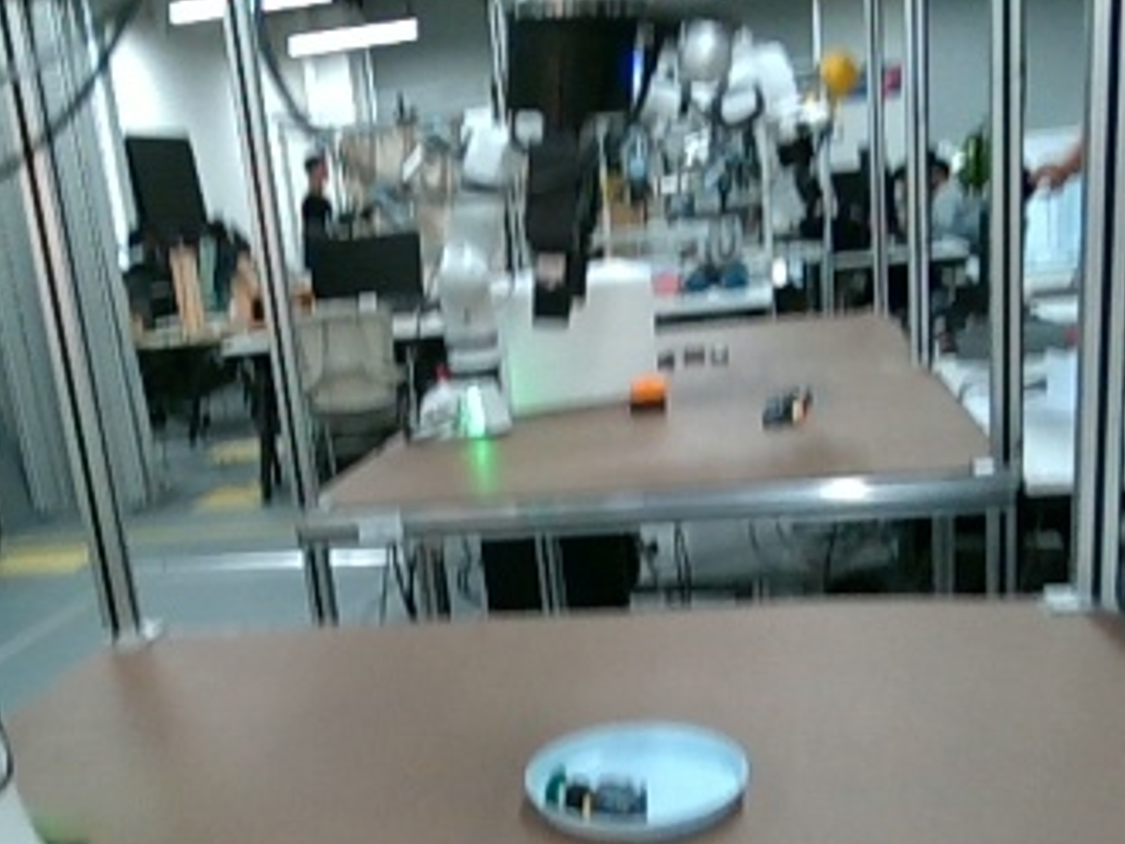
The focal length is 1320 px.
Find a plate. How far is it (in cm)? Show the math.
Position in the image: (676, 771)
Edges: (526, 782), (743, 782)
Span in the image = 743 - 526 = 217 px
Physical span: about 17.7 cm
Distance = focal length * physical span / span in the image = 1320 * 17.7 / 217 = 107.7 cm
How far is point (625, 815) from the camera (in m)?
1.030
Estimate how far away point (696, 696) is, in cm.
128.2
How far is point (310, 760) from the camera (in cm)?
123.4
